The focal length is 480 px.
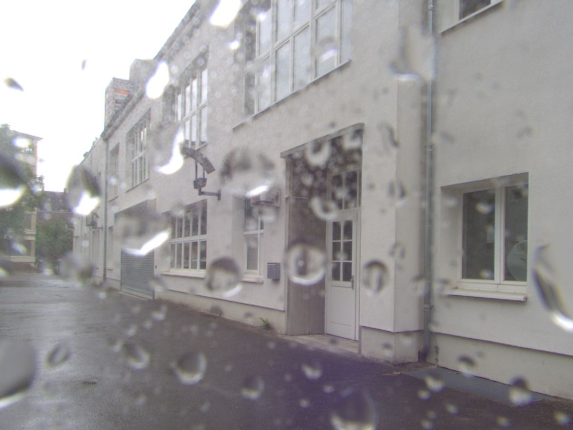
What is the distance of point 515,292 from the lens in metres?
6.39

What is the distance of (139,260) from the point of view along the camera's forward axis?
68.4 ft

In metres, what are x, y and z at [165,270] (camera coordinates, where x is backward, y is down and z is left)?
(-17.72, 1.97, 4.49)

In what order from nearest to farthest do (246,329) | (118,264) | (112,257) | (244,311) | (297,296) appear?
1. (297,296)
2. (246,329)
3. (244,311)
4. (118,264)
5. (112,257)

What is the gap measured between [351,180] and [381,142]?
3.26 m

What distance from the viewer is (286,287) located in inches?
382

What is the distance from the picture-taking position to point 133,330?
400 inches

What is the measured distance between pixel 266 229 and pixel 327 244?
1416 millimetres

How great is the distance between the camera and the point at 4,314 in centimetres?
1229

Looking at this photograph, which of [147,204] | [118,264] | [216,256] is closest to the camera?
[216,256]

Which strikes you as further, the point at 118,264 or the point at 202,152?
the point at 118,264

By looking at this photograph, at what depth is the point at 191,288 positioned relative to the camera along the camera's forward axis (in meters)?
14.7

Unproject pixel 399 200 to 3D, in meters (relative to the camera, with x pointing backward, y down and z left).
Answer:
(-7.09, -0.20, -1.62)

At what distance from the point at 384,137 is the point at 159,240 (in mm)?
12464

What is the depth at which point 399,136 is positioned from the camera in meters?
7.16

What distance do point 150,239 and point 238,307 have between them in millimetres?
8802

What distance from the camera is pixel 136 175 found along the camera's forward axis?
75.7ft

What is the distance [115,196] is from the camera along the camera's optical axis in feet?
91.4

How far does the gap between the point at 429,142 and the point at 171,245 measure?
41.3ft

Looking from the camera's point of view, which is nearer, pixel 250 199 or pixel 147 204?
pixel 250 199

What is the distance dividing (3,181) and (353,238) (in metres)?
47.9

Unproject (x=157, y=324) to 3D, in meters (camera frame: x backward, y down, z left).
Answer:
(-11.16, 2.47, 3.05)

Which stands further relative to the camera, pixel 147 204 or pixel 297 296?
pixel 147 204
